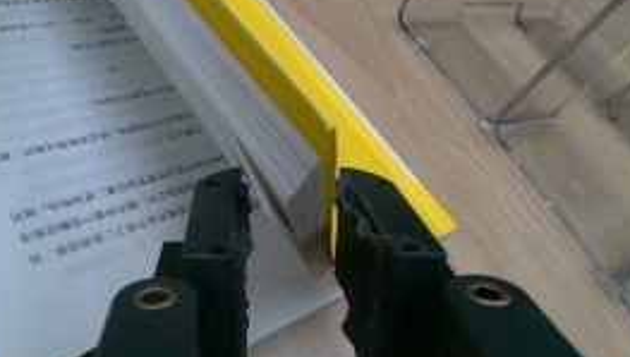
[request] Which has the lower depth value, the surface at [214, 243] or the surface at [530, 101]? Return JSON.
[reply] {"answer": "surface at [214, 243]"}
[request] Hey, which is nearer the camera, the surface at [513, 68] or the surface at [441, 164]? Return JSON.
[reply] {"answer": "surface at [441, 164]"}
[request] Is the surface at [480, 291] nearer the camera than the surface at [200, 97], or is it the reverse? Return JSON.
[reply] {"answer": "surface at [480, 291]"}
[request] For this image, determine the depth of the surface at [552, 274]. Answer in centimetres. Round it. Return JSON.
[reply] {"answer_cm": 21}
